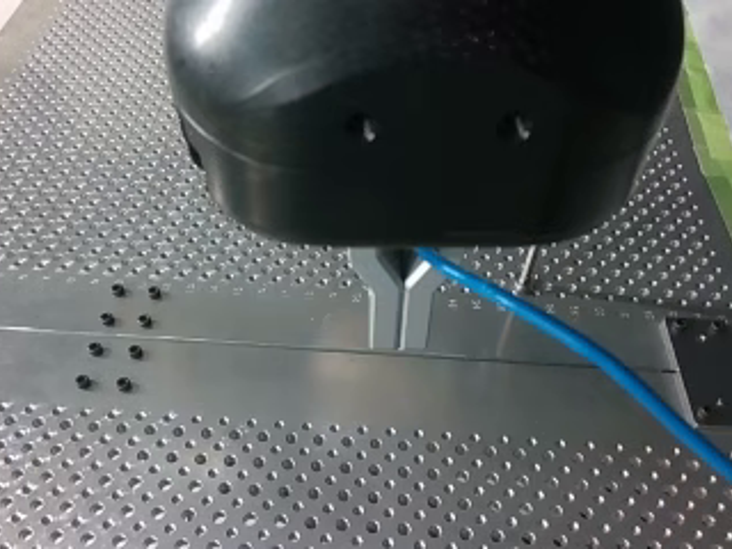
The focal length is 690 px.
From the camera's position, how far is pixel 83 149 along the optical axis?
0.695m

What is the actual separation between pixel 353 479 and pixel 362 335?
0.123 metres

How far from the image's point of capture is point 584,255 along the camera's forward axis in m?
0.621

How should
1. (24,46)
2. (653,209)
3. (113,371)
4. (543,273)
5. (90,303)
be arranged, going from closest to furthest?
(113,371)
(90,303)
(543,273)
(653,209)
(24,46)

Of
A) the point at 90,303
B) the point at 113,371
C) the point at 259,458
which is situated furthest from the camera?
the point at 90,303

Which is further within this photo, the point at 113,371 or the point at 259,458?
the point at 113,371

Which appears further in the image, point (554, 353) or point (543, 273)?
point (543, 273)

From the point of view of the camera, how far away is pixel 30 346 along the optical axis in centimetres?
53.0

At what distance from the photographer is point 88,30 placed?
0.845 metres

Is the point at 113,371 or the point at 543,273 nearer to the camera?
the point at 113,371

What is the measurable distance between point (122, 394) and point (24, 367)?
0.081 metres

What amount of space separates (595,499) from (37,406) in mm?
396

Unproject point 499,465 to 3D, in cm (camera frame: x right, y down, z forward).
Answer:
(9.2, 13.2, 47.9)

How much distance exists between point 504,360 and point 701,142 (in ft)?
1.212

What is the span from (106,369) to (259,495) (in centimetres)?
15.9

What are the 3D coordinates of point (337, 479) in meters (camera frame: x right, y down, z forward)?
(-0.019, 0.139, 0.467)

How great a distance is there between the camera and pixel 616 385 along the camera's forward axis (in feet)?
1.739

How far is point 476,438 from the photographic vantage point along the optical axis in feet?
1.623

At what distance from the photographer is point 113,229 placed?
2.035 feet

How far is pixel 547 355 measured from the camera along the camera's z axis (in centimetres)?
54.6

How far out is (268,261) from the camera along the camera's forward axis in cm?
60.1

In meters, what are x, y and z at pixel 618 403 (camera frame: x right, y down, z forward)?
(0.187, 0.096, 0.518)

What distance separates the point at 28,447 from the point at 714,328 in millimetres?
526
